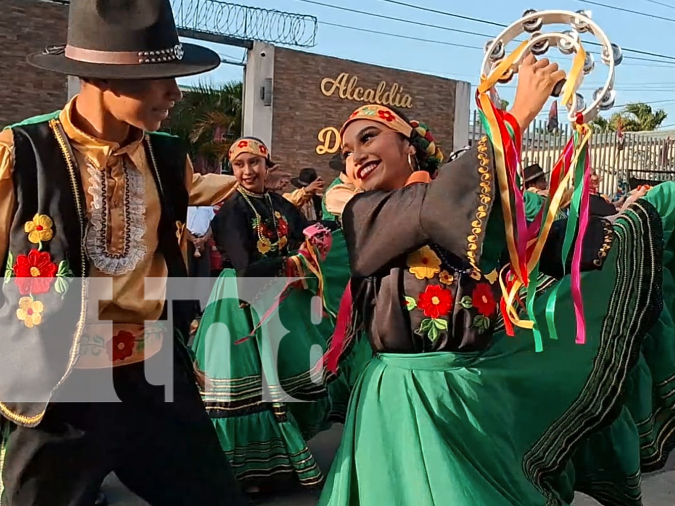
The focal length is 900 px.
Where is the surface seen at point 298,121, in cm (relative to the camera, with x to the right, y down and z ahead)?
(-60, -203, 1386)

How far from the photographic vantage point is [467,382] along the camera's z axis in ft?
8.05

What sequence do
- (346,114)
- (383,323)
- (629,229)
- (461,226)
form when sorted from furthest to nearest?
(346,114), (629,229), (383,323), (461,226)

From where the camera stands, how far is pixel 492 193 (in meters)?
2.10

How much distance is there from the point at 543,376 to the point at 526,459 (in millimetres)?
272

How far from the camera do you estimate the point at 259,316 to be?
4.78 metres

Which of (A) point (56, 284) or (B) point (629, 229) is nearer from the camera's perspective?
(A) point (56, 284)

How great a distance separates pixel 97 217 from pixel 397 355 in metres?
0.89

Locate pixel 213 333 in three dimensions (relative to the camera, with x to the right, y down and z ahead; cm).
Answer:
(-67, 43, 483)

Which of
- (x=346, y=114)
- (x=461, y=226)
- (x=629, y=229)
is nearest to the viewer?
(x=461, y=226)

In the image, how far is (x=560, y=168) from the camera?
91.4 inches

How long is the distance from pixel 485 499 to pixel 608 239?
2.70 feet

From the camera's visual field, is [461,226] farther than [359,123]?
No

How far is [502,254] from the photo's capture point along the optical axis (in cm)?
247

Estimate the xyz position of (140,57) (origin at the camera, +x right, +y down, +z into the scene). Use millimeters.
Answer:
(-478, -474, 2186)

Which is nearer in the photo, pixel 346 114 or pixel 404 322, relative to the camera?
pixel 404 322

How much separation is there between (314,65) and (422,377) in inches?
478

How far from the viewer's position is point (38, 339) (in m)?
2.13

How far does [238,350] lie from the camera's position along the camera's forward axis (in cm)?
476

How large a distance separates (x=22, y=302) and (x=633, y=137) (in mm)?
15974

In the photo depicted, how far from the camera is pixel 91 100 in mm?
2268

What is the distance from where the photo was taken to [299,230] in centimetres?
514

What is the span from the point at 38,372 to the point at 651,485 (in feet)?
12.1
